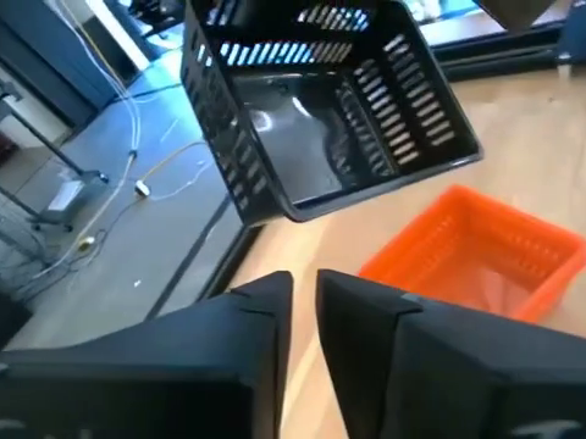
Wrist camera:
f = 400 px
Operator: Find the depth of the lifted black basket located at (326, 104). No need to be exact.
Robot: 26 centimeters
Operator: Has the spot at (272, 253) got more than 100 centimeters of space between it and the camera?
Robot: No
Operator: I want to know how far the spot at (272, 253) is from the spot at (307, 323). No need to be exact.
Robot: 13 centimeters
